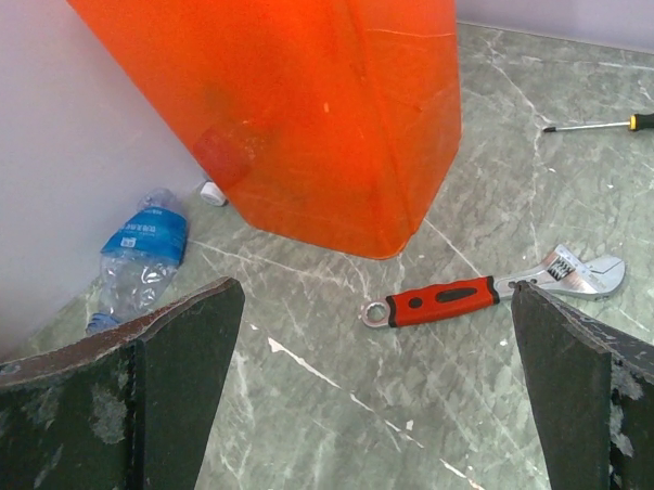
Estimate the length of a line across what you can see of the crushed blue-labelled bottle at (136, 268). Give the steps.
Actual size ≈ 8.9 cm
Endpoints: (105, 245), (164, 289)
Size in pixels = sqrt((164 - 105)^2 + (289 - 245)^2) = 74 px
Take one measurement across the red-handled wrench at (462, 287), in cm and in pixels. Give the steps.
Actual size ≈ 25.2 cm
Endpoints: (368, 301), (625, 265)
Size in pixels = sqrt((625 - 368)^2 + (301 - 265)^2) = 260 px
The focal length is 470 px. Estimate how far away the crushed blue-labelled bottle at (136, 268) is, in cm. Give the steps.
Distance from the camera = focal length * actual size / size in pixels = 470 * 8.9 / 74 = 56.5 cm
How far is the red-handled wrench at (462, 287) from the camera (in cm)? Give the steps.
Distance from the camera = focal length * actual size / size in pixels = 470 * 25.2 / 260 = 45.6 cm
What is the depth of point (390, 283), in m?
0.499
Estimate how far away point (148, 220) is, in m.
0.572
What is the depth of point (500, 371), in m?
0.416
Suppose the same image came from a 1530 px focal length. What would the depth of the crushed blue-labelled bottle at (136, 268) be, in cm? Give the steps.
Distance from the camera = focal length * actual size / size in pixels = 1530 * 8.9 / 74 = 184.0 cm
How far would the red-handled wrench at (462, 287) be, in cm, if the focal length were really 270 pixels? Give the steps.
Distance from the camera = focal length * actual size / size in pixels = 270 * 25.2 / 260 = 26.2 cm
